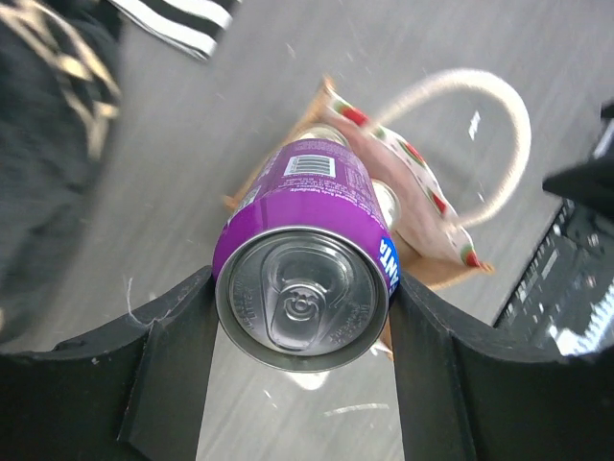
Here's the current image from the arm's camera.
What is the distance between the camera and the purple can seen at (x=305, y=257)?
Answer: Roughly 11.8 centimeters.
I want to know how far point (x=46, y=40) is from the camera.
Answer: Roughly 31.4 centimeters.
As seen in the photo, which lies farther from the camera: point (x=78, y=18) or point (x=393, y=26)?
Answer: Point (x=393, y=26).
When you look at this photo, can you tell me which of the two, point (x=183, y=351) or point (x=155, y=19), is positioned farther away from the camera that took it?
Answer: Point (x=155, y=19).
How far off is point (x=591, y=294) from whoever took this picture?
Answer: Roughly 48.1 centimeters.
For this image, determine the depth of point (x=531, y=138).
Answer: Roughly 47.8 centimeters.
